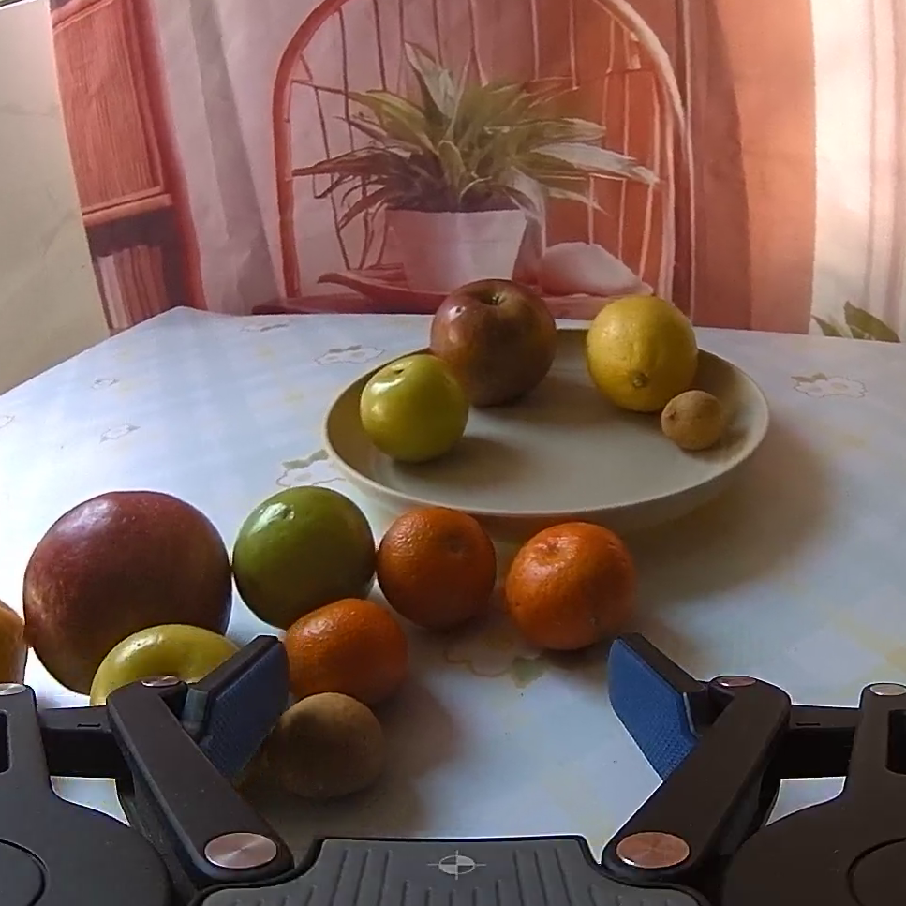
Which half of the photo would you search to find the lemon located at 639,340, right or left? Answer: right
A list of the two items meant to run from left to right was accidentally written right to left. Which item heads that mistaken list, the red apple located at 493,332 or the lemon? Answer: the lemon
